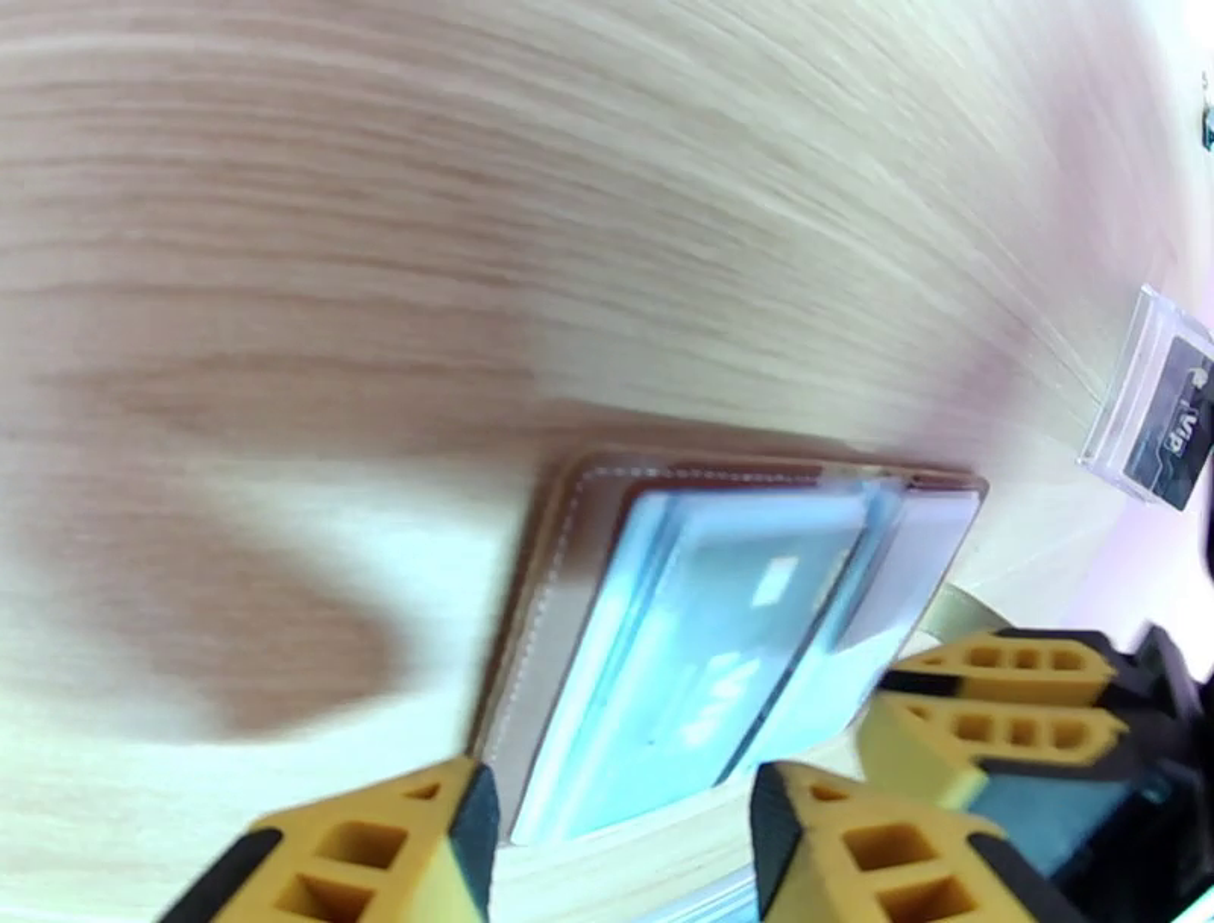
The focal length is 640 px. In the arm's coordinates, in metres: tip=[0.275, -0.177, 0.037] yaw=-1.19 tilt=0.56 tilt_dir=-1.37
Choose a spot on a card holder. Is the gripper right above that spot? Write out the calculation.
Card holder: at (680, 579)
Where the gripper would land: (559, 695)
Error right in the picture: about 0.022 m
Error up in the picture: about 0.019 m
Picture right, in the arm's axes = (cos(yaw), sin(yaw)) = (cos(-1.19), sin(-1.19)) = (0.372, -0.928)
Picture up, in the arm's axes = (-sin(yaw), cos(yaw)) = (0.928, 0.372)
Move = error right * picture right + error up * picture up = 0.022 * (0.372, -0.928) + 0.019 * (0.928, 0.372) = (0.026, -0.013) m
Goal = tip + move = (0.275, -0.177) + (0.026, -0.013) = (0.301, -0.190) m
Distance to move = sqrt(0.026^2 + (-0.013)^2) = 0.029 m
Lined up (within 0.02 m)? 0.029 >= 0.02, so no
